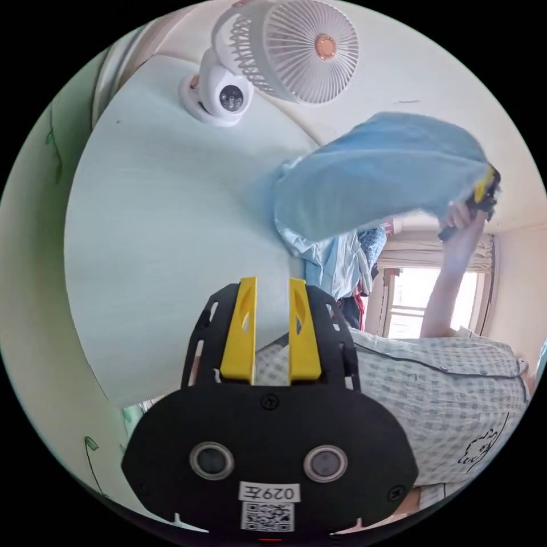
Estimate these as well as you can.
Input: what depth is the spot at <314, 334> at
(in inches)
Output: Around 3.0 inches.
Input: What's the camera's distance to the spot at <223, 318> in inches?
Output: Its depth is about 3.2 inches.
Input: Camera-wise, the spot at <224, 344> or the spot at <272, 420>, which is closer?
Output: Should be the spot at <272, 420>.
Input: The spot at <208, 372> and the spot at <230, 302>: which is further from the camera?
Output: The farther one is the spot at <230, 302>.
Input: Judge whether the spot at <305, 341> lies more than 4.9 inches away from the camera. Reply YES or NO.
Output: NO.
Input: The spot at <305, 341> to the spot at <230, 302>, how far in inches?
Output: That's roughly 1.9 inches.
